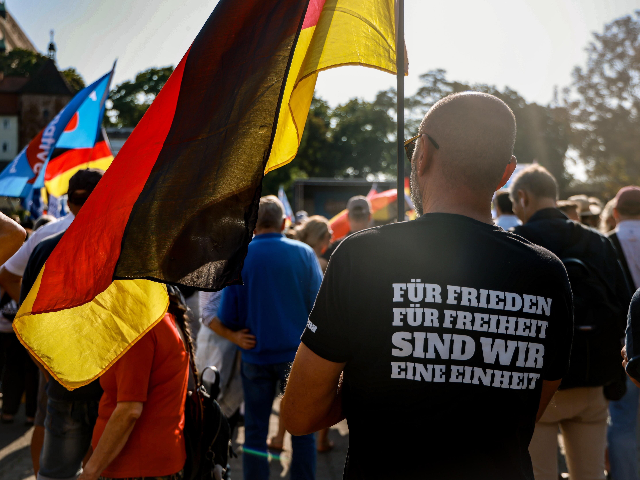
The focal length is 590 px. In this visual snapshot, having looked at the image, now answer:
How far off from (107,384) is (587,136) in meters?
35.5

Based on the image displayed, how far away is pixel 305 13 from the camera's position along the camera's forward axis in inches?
75.8

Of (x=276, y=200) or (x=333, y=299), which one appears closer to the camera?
(x=333, y=299)

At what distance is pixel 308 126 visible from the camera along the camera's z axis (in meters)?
48.4

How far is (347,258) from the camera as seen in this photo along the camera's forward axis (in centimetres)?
147

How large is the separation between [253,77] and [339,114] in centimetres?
5176

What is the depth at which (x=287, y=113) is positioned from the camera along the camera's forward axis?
208 cm

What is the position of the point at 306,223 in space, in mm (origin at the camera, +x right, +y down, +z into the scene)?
(-128, -155, 5655)

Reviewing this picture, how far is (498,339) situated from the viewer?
1.48m

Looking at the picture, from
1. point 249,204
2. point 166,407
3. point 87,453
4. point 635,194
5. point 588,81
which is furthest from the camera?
point 588,81

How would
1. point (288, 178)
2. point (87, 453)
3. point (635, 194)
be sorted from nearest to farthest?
point (87, 453) < point (635, 194) < point (288, 178)

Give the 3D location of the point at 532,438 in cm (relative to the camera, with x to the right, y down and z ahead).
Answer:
(119, 111, 328)

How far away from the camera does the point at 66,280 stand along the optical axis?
181 cm

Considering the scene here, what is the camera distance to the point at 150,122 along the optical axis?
201 centimetres

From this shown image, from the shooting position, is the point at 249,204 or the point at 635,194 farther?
the point at 635,194

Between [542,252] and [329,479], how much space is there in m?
3.56

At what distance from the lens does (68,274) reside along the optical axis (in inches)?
71.6

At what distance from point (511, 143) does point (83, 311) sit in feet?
4.82

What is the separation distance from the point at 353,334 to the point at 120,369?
116 centimetres

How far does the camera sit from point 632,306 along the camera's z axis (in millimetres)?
1697

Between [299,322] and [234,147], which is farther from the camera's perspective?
[299,322]

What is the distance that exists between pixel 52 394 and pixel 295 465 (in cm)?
154

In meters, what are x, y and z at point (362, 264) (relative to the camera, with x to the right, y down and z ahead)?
(0.10, 0.06, 1.45)
